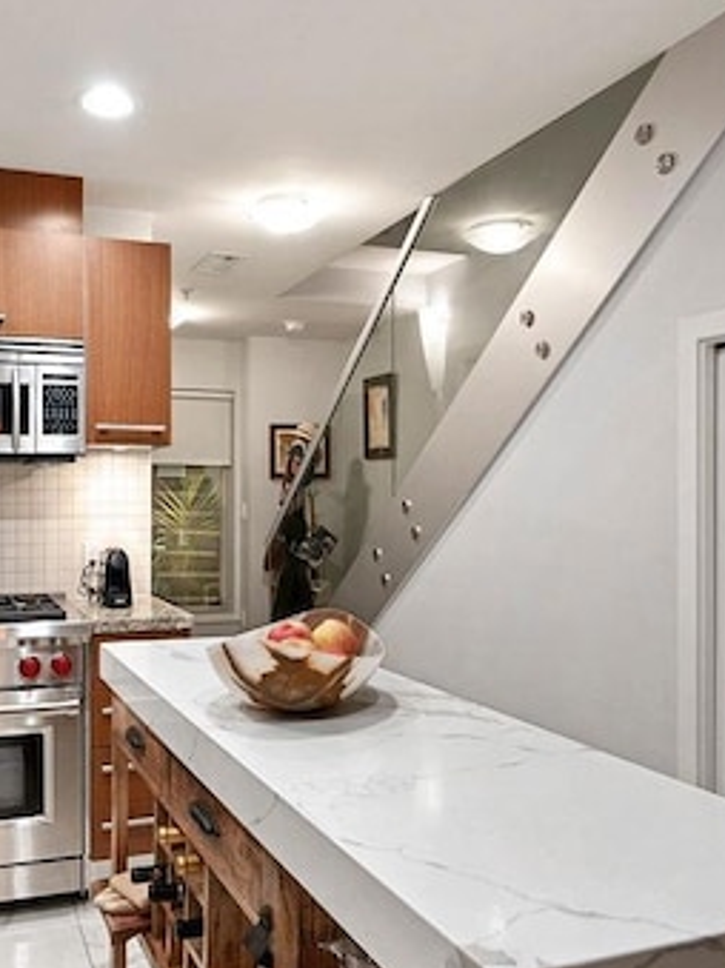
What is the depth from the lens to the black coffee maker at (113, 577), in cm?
361.3
